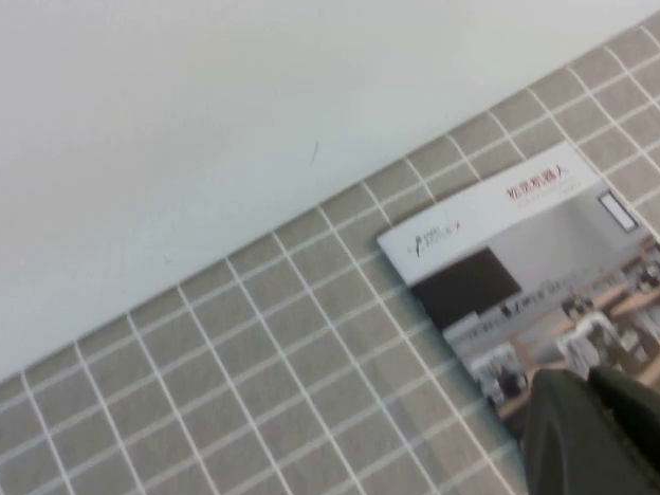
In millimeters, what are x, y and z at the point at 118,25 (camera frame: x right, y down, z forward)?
(-116, -122, 354)

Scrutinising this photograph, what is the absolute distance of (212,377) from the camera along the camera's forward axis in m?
0.545

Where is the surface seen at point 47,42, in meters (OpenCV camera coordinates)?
(-0.148, -0.108, 0.338)

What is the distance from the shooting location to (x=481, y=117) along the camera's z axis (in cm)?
67.4

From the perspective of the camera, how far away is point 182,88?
41.3 centimetres

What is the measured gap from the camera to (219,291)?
58.0 centimetres

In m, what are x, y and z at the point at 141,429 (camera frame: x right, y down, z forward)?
(-0.156, 0.151, 0.528)

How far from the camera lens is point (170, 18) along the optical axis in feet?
1.207

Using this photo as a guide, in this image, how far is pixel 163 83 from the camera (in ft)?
1.316

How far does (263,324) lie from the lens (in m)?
0.565

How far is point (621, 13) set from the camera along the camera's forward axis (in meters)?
0.667

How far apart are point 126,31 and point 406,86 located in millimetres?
264

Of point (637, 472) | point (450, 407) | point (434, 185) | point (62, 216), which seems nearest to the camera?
point (637, 472)

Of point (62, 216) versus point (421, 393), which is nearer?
point (62, 216)

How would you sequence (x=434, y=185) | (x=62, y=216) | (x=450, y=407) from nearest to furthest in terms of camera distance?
1. (x=62, y=216)
2. (x=450, y=407)
3. (x=434, y=185)

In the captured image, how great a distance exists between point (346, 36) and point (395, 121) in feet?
0.458

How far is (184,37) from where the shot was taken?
384 millimetres

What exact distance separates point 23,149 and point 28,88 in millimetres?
44

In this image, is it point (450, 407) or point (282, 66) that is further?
point (450, 407)

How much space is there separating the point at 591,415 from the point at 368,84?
456mm

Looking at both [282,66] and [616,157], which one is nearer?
[282,66]

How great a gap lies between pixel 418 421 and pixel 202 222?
9.62 inches

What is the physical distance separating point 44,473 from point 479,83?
515 mm
